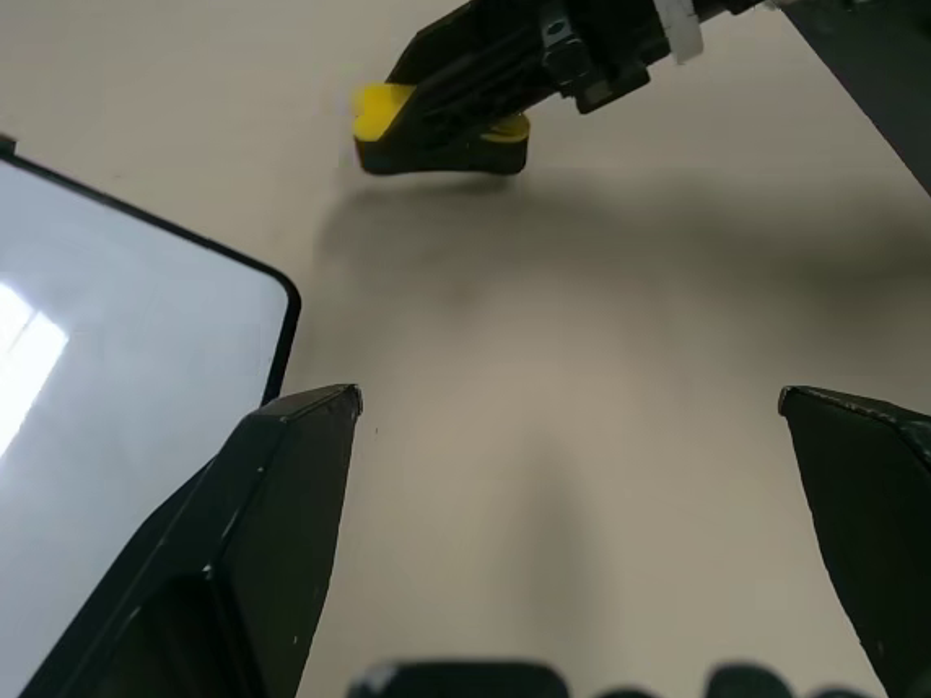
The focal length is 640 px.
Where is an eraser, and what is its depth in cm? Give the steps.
Location: (386, 111)
Opposite edges: (354, 137), (391, 83)
Apparent span = sqrt((391 - 354)^2 + (137 - 83)^2) = 65 px
Physical span: about 2.6 cm
Distance = focal length * physical span / apparent span = 640 * 2.6 / 65 = 25.6 cm
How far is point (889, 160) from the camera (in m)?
0.286
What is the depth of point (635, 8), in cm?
19.1
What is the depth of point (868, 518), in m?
0.079
